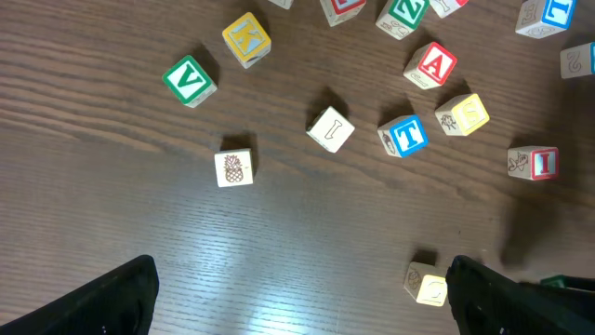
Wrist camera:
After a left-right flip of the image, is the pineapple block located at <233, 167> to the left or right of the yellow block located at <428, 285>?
right

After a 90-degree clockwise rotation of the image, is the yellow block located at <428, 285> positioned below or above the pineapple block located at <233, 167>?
below

